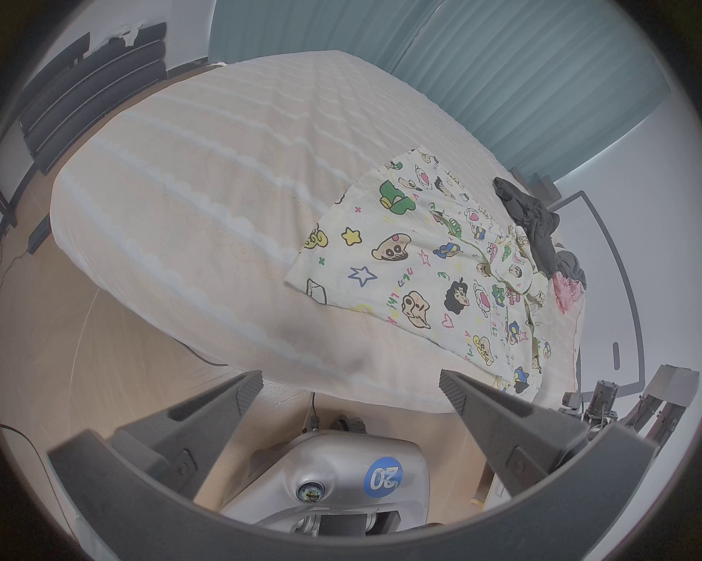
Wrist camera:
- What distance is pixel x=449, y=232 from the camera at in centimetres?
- 26.7 cm.
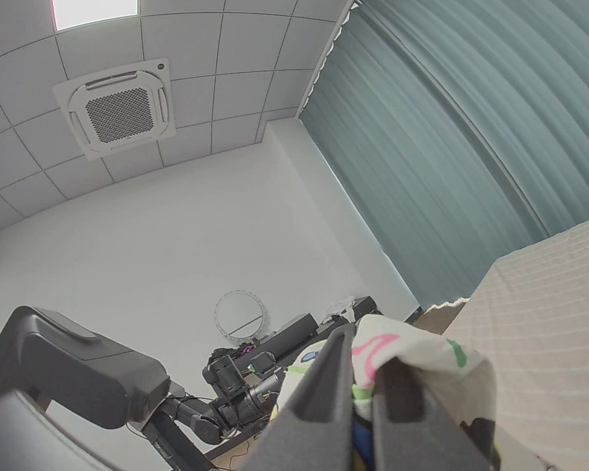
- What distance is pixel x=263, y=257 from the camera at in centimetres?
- 274.8 cm.
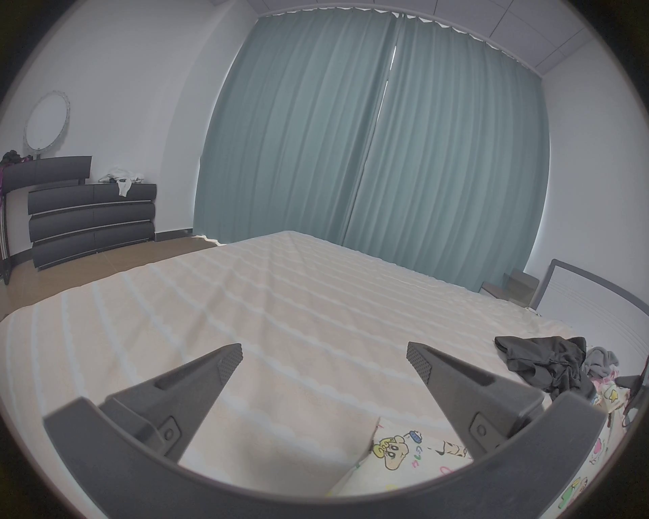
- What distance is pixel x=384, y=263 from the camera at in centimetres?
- 94.2 cm.
